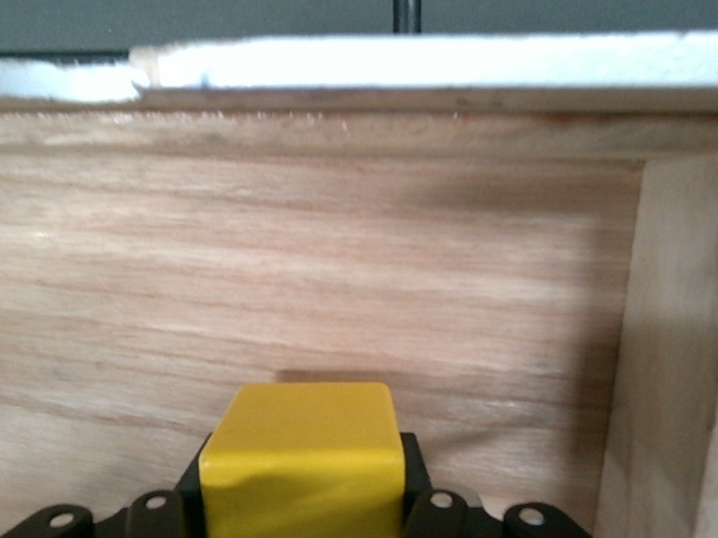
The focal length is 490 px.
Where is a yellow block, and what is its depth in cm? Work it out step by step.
Pixel: (300, 463)
Edge pixels: (201, 488), (403, 488)
Apparent span = 403 − 201 = 202 px
True span ≈ 4.7 cm
Distance from the camera = focal length × true span / apparent span = 490 × 4.7 / 202 = 11.4 cm
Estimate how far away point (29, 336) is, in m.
0.190
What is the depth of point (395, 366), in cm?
17.8
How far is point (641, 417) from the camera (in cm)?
15.3
